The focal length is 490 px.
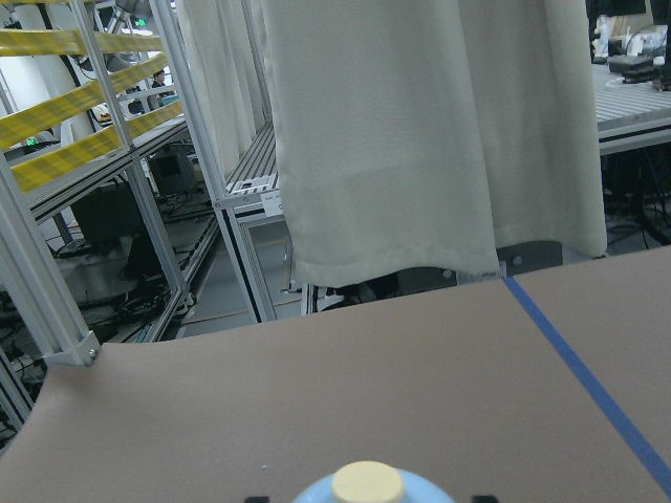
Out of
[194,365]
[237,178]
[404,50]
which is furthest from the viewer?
[237,178]

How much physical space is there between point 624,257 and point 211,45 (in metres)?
1.056

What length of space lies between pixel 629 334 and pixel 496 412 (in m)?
0.117

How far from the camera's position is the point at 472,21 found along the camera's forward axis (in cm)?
85.8

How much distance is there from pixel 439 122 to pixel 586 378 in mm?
681

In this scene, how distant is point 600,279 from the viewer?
402 millimetres

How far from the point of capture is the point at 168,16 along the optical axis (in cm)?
87.6

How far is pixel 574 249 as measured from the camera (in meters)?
1.013

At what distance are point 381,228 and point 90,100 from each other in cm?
141.7

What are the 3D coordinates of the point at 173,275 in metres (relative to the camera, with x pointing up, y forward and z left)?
(-0.104, 2.333, 0.776)

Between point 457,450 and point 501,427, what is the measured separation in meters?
0.031

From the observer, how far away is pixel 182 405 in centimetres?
36.8

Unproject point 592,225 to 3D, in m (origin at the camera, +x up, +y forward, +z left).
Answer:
(0.054, 0.941, -0.498)

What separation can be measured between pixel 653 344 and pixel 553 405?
3.52 inches

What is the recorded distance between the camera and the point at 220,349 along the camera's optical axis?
427 millimetres

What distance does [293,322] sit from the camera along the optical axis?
443 millimetres

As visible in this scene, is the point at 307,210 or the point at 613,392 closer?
the point at 613,392

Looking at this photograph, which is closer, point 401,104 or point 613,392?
point 613,392

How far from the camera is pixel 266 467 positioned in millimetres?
297

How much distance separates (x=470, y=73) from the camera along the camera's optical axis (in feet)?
2.909

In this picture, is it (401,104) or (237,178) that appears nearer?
(401,104)

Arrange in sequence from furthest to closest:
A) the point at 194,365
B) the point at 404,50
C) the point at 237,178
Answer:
1. the point at 237,178
2. the point at 404,50
3. the point at 194,365

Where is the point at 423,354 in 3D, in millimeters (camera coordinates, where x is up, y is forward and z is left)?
(-76, 364, -65)
